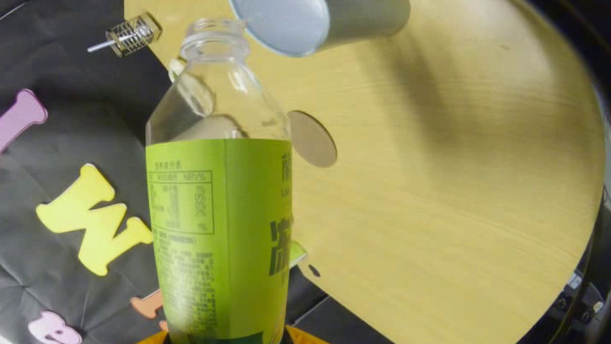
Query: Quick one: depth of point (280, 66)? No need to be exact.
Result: Approx. 35 cm.
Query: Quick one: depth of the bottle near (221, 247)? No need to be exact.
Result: Approx. 8 cm.
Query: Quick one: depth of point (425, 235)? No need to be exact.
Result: Approx. 35 cm.
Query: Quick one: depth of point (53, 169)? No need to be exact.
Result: Approx. 55 cm.
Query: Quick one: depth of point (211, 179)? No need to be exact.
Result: Approx. 8 cm.
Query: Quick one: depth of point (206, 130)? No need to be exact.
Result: Approx. 8 cm.
